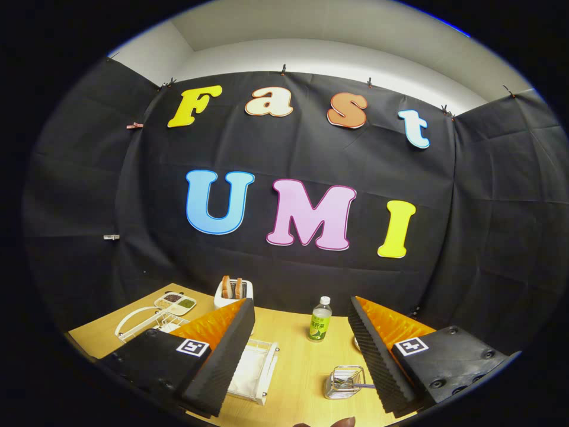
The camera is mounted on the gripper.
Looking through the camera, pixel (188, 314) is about 570 millimetres away.
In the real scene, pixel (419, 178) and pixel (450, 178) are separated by 240 millimetres, point to point.
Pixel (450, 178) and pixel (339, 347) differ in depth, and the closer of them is pixel (339, 347).
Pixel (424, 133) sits 742 millimetres from the camera.
